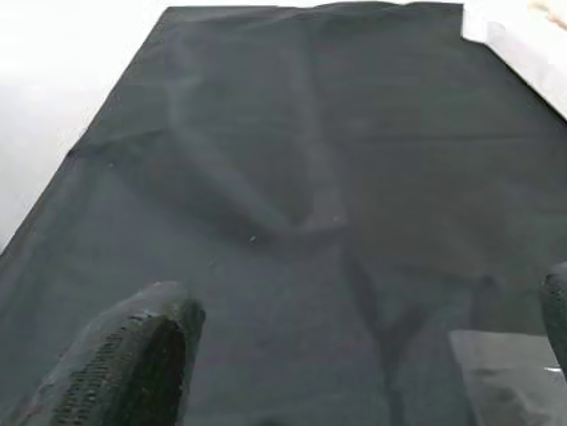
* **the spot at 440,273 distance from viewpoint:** 273 millimeters
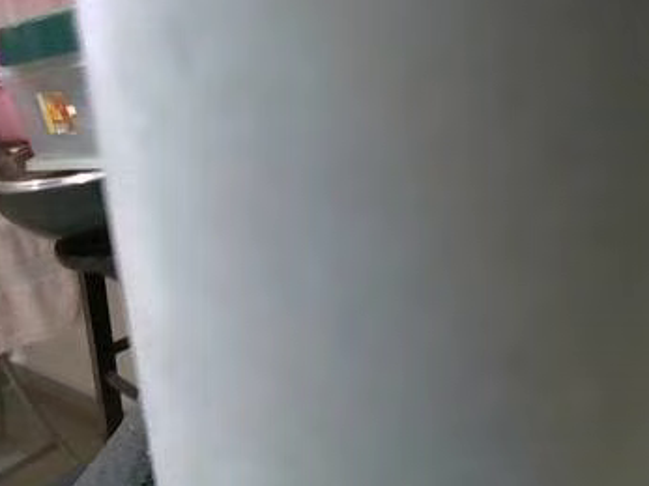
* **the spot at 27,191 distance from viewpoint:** 866 millimeters
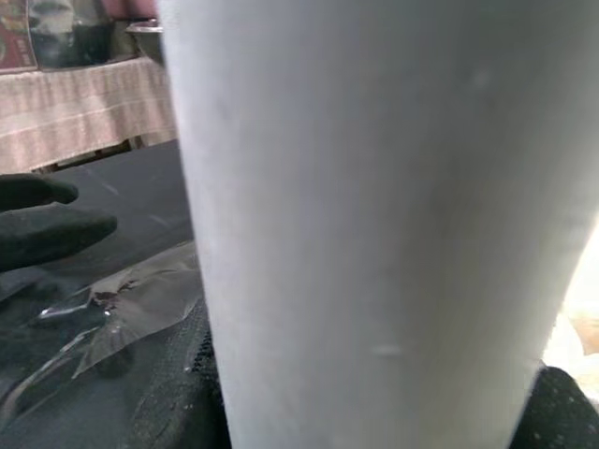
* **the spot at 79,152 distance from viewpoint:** 998 millimeters
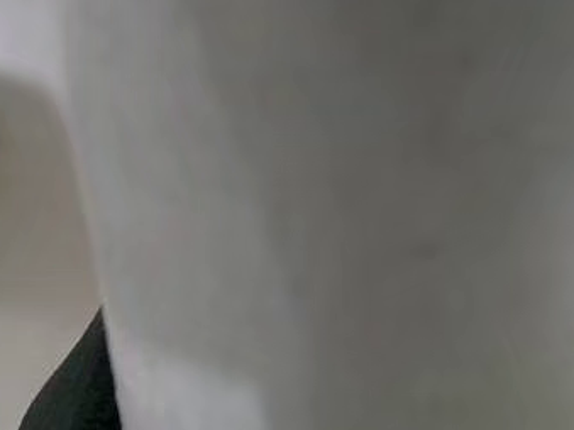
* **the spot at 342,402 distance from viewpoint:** 67 millimeters
